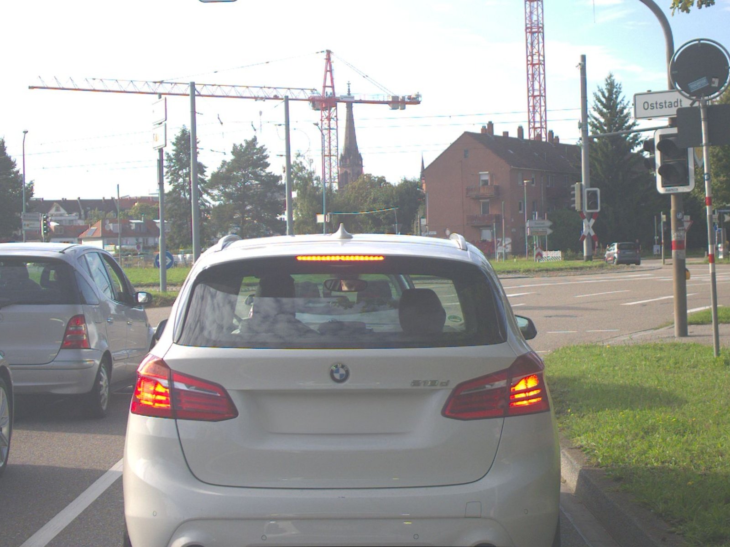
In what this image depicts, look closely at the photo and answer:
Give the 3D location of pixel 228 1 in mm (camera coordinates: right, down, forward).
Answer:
(-2017, -3994, 23089)

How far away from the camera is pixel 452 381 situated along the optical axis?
230 inches

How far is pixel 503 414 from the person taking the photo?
19.3 ft

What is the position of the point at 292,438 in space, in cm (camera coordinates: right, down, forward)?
(-27, 61, 585)

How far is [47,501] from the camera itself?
372 inches

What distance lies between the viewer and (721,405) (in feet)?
41.8

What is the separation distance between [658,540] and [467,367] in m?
2.06

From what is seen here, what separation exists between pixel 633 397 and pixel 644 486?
14.2 feet

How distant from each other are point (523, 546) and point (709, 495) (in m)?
2.64

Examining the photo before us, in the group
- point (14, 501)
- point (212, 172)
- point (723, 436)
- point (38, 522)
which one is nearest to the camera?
point (38, 522)

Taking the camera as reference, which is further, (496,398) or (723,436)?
(723,436)

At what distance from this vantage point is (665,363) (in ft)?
55.8

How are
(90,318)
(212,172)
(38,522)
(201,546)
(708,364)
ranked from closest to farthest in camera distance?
(201,546)
(38,522)
(90,318)
(708,364)
(212,172)

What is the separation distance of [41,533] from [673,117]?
16992 millimetres

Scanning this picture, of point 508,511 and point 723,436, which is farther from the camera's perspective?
point 723,436

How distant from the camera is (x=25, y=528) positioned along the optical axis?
8.62 meters

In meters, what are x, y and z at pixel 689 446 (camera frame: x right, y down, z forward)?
(2.11, 1.12, 10.18)

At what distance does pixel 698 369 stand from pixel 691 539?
358 inches

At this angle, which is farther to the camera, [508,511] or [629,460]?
[629,460]

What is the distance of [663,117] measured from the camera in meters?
23.8

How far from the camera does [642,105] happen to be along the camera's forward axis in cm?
2379

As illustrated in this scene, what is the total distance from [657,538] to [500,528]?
1900mm

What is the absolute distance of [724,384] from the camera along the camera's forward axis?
14.3 meters
